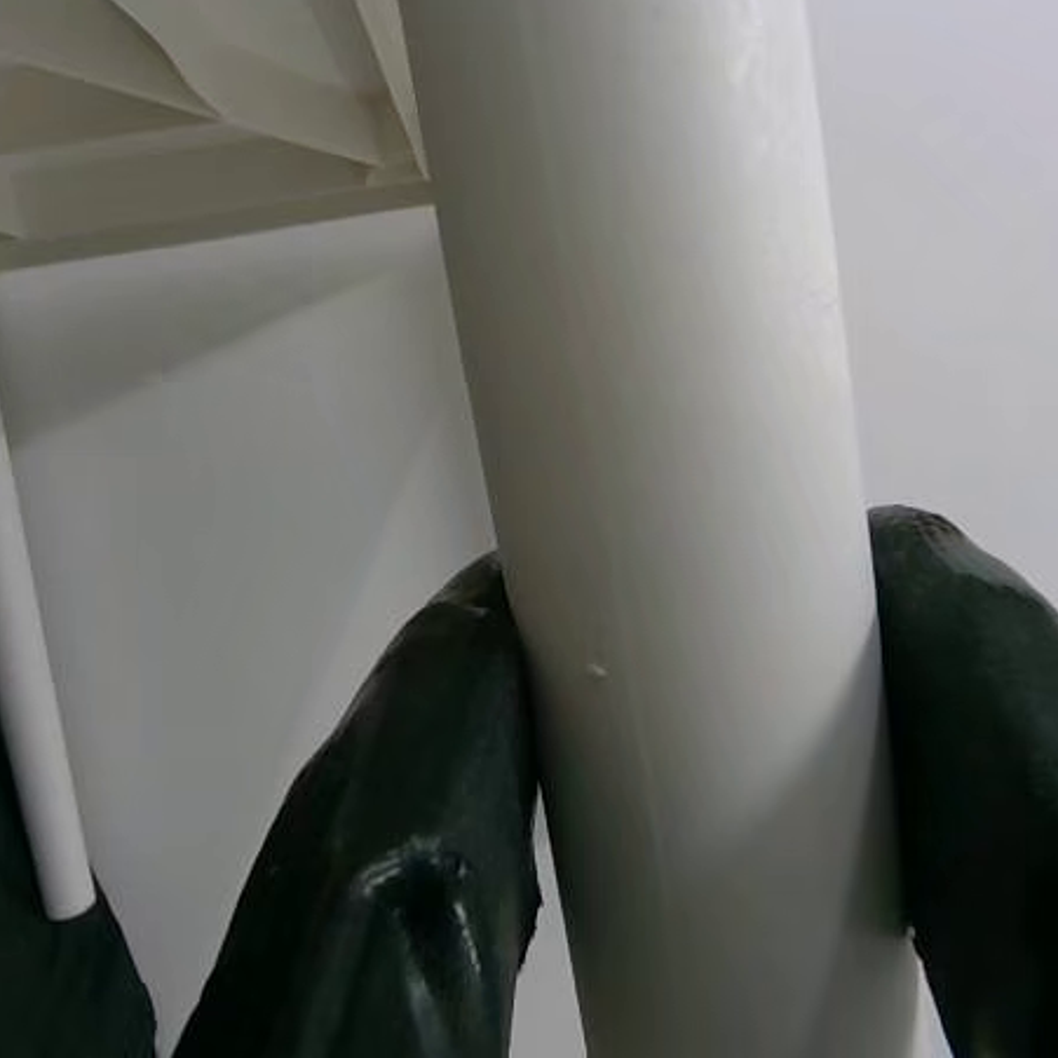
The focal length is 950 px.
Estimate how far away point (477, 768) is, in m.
0.065
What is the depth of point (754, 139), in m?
0.069
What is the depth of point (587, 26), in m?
0.066
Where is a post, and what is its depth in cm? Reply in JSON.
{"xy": [615, 85], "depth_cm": 6.6}
